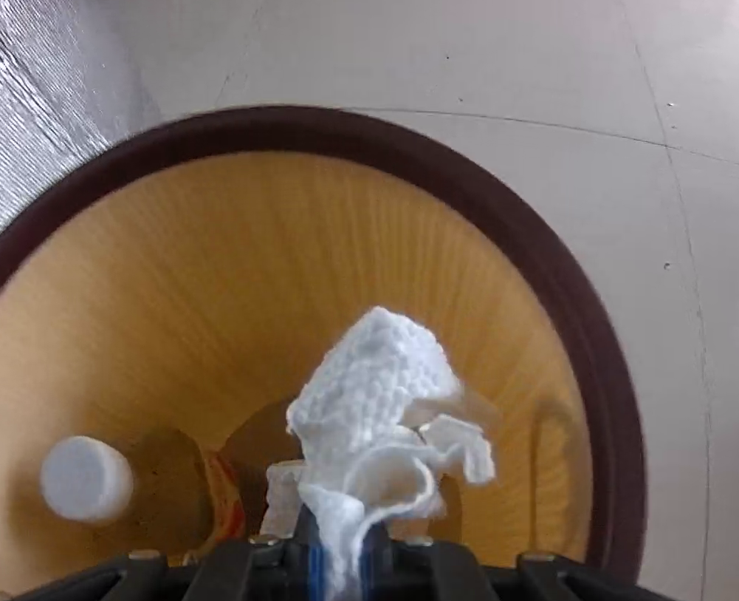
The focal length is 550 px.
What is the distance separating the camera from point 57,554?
7.23 inches

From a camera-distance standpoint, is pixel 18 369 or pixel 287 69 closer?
pixel 18 369

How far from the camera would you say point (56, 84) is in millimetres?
319

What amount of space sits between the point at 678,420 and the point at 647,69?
0.704 m

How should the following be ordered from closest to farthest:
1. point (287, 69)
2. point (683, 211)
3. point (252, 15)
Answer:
point (683, 211) < point (287, 69) < point (252, 15)

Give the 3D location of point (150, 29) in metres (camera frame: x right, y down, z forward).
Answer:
(-0.487, -0.644, 1.098)

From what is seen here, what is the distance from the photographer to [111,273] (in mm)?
215

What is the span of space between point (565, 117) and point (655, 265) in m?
0.302

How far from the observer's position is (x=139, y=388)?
0.219 metres

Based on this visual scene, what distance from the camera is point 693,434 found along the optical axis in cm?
62.1

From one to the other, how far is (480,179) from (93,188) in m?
0.146

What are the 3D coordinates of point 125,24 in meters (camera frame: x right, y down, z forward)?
(-0.570, -0.688, 1.125)

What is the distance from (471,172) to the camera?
186 millimetres

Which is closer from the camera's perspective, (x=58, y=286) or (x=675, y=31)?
(x=58, y=286)

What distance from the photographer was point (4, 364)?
19.1cm

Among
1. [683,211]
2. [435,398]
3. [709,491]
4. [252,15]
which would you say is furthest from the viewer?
[252,15]

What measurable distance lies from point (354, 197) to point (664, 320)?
66.2 cm

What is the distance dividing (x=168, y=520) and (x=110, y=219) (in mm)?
137

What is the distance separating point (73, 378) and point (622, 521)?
0.219 meters

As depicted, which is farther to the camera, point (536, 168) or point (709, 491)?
point (536, 168)

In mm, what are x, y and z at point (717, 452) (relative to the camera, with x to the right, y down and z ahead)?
(464, 182, 607)

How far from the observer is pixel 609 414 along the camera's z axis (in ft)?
0.484

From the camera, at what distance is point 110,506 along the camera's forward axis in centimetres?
17.5
